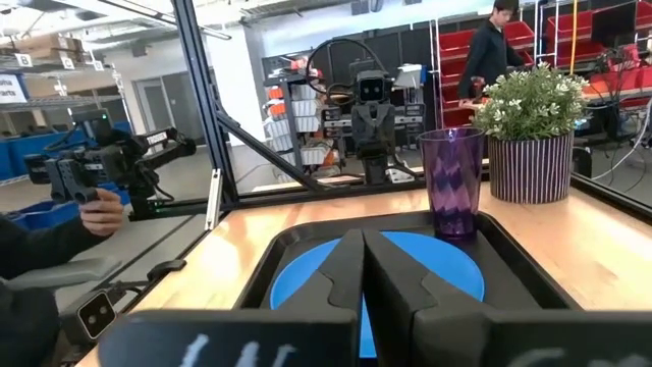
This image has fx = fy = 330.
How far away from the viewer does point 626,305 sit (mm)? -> ~317 mm
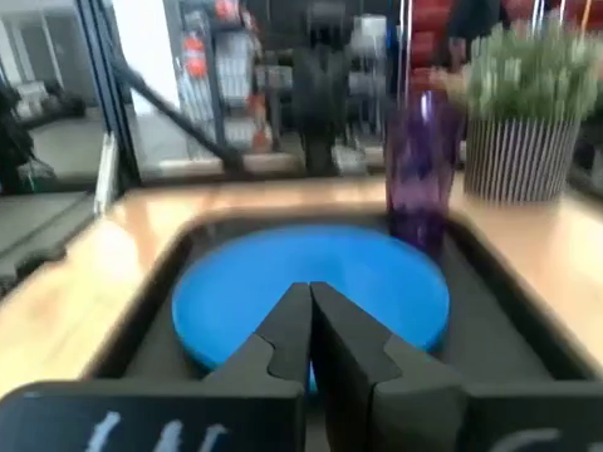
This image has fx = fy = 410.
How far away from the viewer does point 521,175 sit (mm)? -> ~556 mm
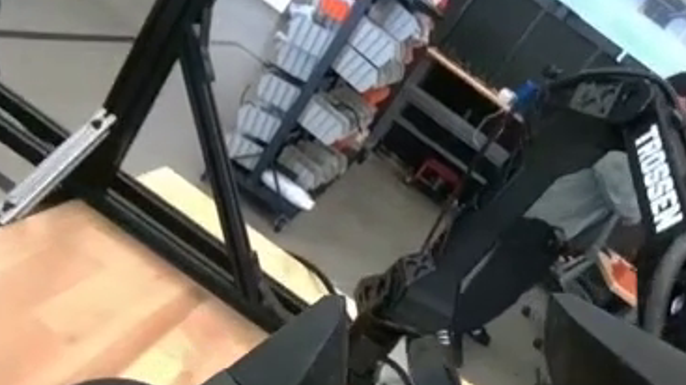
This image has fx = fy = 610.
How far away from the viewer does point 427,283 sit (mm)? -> ~597 mm
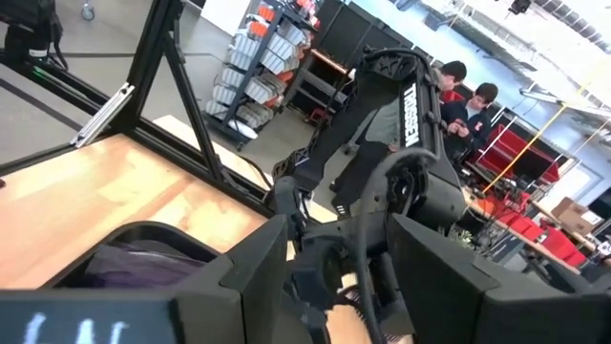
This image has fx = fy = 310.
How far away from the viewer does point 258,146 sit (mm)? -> ~2884 mm
